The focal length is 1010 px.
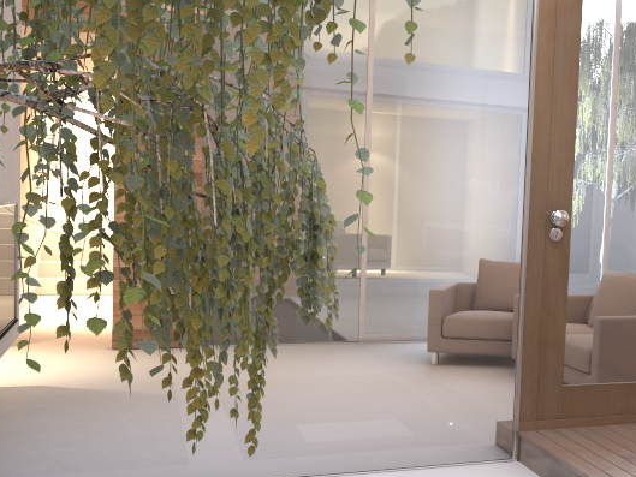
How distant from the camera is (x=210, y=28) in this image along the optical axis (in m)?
1.68

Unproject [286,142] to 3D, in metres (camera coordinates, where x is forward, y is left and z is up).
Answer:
(2.51, 0.07, 0.22)

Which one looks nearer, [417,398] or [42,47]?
[42,47]

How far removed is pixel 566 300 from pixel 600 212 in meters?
0.44

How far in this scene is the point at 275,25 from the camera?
5.04ft

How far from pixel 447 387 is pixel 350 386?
41 cm

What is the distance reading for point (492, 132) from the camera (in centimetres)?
448

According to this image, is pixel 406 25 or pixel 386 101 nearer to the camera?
pixel 406 25

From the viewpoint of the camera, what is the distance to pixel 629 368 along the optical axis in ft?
15.2

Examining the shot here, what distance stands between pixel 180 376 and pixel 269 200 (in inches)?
84.8

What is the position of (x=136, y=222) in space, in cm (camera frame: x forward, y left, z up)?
(187, 27, 2)

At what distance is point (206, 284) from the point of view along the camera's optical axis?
226 centimetres

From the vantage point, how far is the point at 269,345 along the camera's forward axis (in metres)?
2.42

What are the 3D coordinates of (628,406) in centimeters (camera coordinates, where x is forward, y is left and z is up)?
(463, -139, -79)

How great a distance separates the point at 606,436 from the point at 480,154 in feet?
4.52

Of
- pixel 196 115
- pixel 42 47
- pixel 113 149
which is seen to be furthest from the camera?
pixel 113 149

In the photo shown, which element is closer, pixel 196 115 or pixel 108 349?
pixel 196 115

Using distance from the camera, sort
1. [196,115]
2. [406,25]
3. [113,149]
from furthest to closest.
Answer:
[113,149] > [196,115] > [406,25]

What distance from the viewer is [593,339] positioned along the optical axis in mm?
4599

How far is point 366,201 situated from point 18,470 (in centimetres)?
282

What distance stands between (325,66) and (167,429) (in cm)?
153

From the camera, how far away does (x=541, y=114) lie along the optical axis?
4.50m

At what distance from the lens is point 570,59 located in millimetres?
4512
